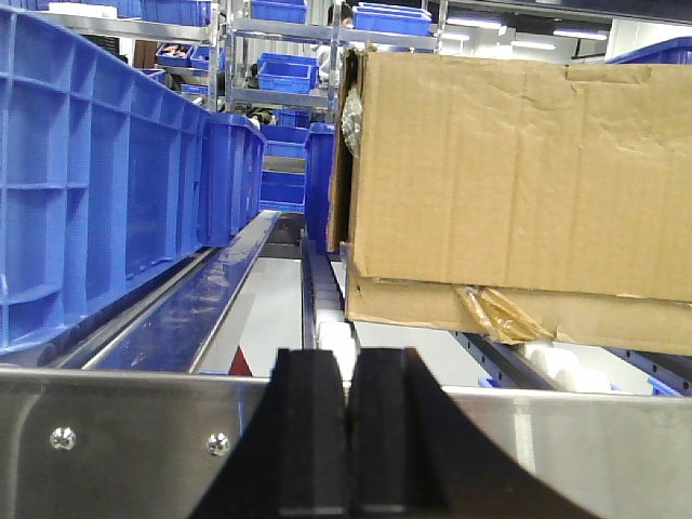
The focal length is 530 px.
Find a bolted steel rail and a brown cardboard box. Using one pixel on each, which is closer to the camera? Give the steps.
Bolted steel rail: pixel (108, 431), depth ~ 20.6 cm
Brown cardboard box: pixel (519, 183), depth ~ 36.3 cm
Comparison: 20.6 < 36.3
Answer: bolted steel rail
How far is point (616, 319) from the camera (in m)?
0.37
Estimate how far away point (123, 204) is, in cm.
36.4
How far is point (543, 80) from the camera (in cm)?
35.7
